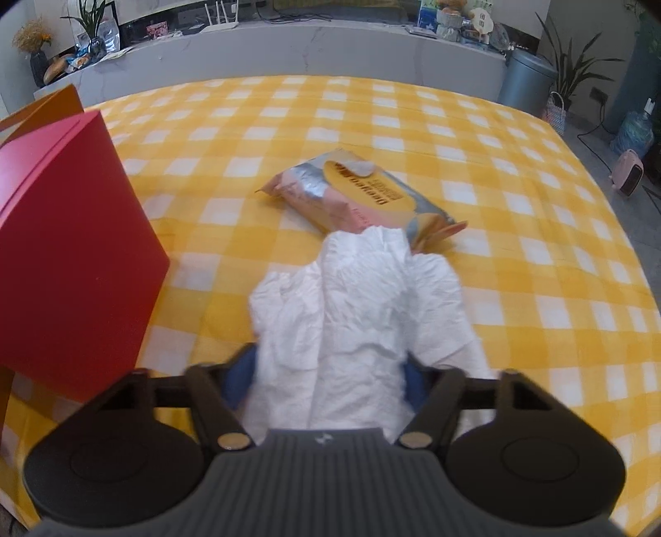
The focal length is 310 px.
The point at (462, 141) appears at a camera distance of 11 in.
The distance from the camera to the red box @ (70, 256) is 4 in.
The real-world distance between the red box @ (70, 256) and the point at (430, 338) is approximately 6 in.
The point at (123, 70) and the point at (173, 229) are 75 in apart.
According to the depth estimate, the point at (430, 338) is 5 in from the camera.
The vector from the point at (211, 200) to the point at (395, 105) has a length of 9 in.
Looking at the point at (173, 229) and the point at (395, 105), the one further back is the point at (395, 105).
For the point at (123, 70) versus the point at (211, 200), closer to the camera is the point at (211, 200).
